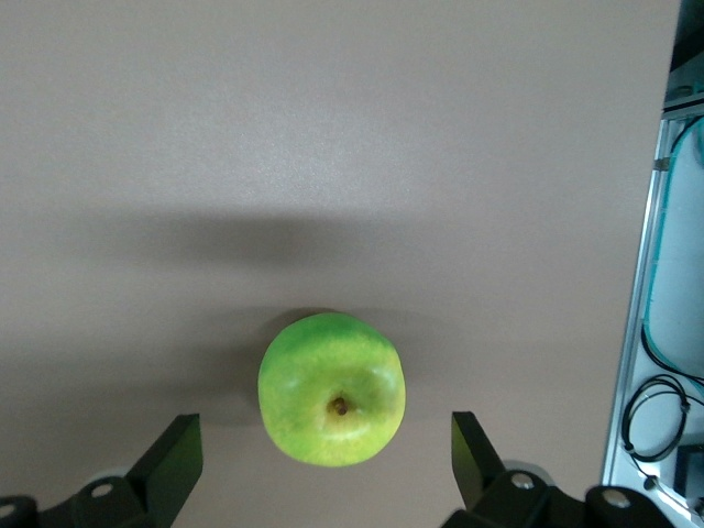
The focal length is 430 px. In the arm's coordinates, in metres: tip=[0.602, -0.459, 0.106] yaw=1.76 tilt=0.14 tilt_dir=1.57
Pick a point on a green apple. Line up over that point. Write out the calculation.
Green apple: at (331, 374)
Spot straight below the gripper: (318, 371)
Error right in the image ≈ 0.007 m
Error up in the image ≈ -0.001 m
Image right, in the arm's axes = (cos(yaw), sin(yaw)) = (cos(1.76), sin(1.76)) = (-0.188, 0.982)
Image up, in the arm's axes = (-sin(yaw), cos(yaw)) = (-0.982, -0.188)
Move = error right × image right + error up × image up = 0.007 × (-0.188, 0.982) + (-0.001) × (-0.982, -0.188) = (0.000, 0.007) m
New position = tip + move = (0.602, -0.459) + (0.000, 0.007) = (0.602, -0.452) m
Distance to move = √(0.000² + 0.007²) = 0.007 m
Lined up to begin with (within 0.02 m)? 0.007 < 0.02, so yes
